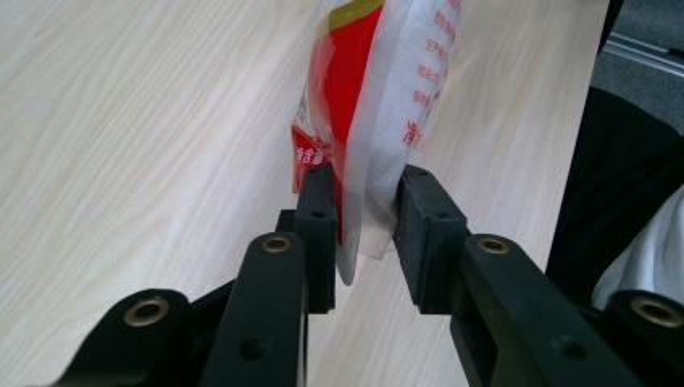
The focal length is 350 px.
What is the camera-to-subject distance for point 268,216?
0.772ft

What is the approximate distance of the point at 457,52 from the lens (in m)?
0.29

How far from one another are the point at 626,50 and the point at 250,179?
1348 millimetres

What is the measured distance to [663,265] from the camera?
26.5 centimetres

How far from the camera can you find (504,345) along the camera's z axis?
0.06 metres

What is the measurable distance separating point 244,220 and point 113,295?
91mm

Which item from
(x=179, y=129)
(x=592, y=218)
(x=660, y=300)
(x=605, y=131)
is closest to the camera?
(x=660, y=300)

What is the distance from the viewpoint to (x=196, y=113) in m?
0.26

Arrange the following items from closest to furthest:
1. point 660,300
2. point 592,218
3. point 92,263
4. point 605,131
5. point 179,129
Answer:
point 660,300, point 92,263, point 179,129, point 592,218, point 605,131

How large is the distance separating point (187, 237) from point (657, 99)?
1.35 meters

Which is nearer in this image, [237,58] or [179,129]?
[179,129]

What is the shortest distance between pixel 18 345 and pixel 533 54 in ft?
1.36

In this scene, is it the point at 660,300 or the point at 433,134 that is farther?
the point at 433,134

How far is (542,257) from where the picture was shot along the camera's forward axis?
22.8cm

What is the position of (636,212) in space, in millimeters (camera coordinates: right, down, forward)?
(263, 16, 311)

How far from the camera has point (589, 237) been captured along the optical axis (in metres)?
0.32

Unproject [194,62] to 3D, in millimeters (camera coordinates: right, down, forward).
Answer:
(-119, -107, 282)

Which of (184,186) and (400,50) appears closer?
(400,50)

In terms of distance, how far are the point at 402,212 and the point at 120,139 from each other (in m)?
0.24

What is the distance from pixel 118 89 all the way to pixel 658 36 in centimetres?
152.2

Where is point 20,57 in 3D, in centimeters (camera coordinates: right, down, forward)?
(-26.0, -11.0, 28.1)

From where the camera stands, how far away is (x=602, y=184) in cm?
32.7

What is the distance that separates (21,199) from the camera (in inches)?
9.33
